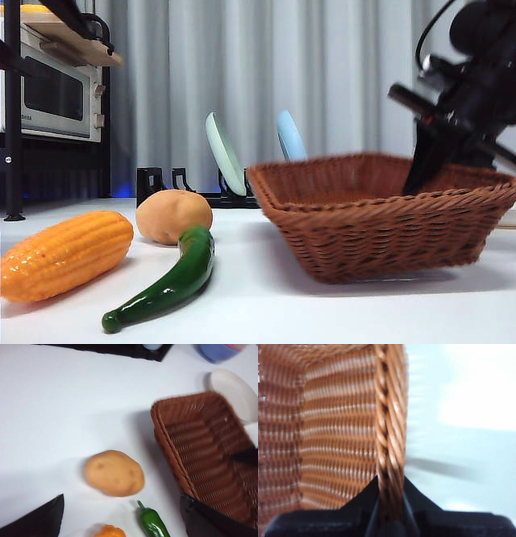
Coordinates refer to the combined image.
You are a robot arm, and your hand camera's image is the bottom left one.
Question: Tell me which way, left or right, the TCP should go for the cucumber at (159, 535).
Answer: Right!

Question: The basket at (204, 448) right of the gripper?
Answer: yes

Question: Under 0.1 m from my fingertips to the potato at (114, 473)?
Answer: no

